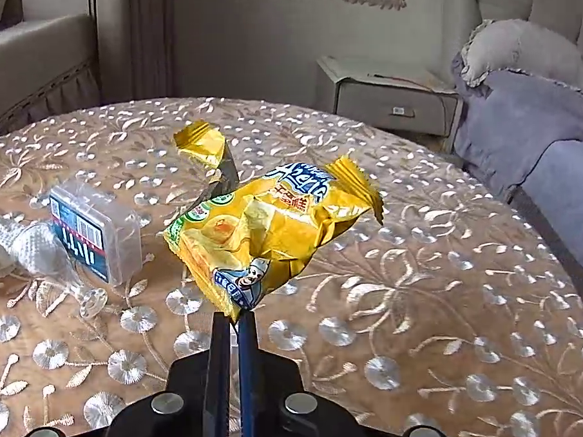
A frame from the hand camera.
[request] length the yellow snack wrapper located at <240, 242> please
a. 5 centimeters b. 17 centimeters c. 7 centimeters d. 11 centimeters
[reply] c. 7 centimeters
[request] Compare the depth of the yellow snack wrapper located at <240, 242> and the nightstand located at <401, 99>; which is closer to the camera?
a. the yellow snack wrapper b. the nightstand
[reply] a. the yellow snack wrapper
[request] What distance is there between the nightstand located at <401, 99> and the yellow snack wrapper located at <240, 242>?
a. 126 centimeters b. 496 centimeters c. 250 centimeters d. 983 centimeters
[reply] a. 126 centimeters
